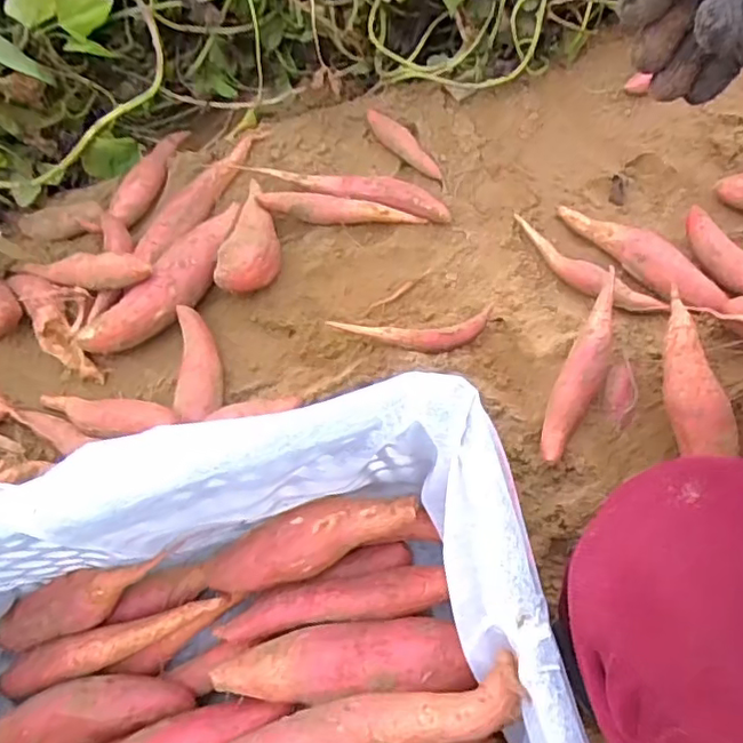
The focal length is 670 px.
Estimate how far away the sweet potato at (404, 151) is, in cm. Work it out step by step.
Endpoints: (366, 112), (443, 177)
True size ≈ 12.8 cm
Size in the image = √((443 − 366)² + (177 − 112)²) = 101 px
Distance from the camera = focal length × true size / size in the image = 670 × 12.8 / 101 = 84.9 cm
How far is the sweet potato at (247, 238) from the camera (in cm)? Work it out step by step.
Endpoints: (259, 192), (213, 282)
True size ≈ 11.8 cm
Size in the image = √((259 − 213)² + (282 − 192)²) = 101 px
Distance from the camera = focal length × true size / size in the image = 670 × 11.8 / 101 = 78.3 cm
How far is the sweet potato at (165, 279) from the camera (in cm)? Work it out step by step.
Endpoints: (85, 352), (238, 206)
True size ≈ 23.9 cm
Size in the image = √((238 − 85)² + (352 − 206)²) = 211 px
Distance from the camera = focal length × true size / size in the image = 670 × 23.9 / 211 = 75.9 cm
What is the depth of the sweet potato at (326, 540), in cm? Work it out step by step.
Endpoints: (207, 584), (415, 499)
True size ≈ 19.9 cm
Size in the image = √((415 − 207)² + (584 − 499)²) = 225 px
Distance from the camera = focal length × true size / size in the image = 670 × 19.9 / 225 = 59.3 cm
